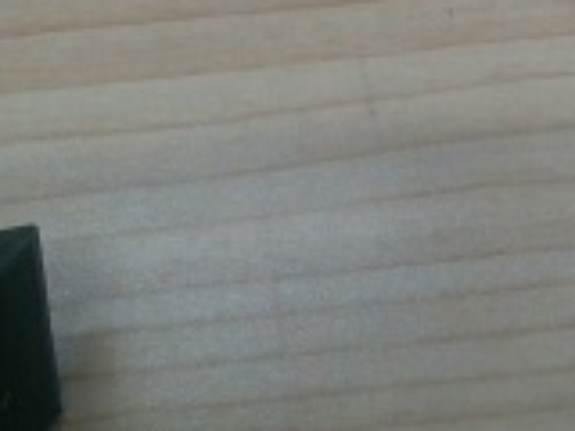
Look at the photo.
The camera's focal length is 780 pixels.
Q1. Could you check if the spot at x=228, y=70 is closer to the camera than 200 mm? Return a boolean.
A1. True

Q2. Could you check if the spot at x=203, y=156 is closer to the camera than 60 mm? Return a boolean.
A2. False

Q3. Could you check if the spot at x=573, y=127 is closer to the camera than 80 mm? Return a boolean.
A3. False

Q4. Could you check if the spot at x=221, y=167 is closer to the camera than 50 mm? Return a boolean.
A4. False

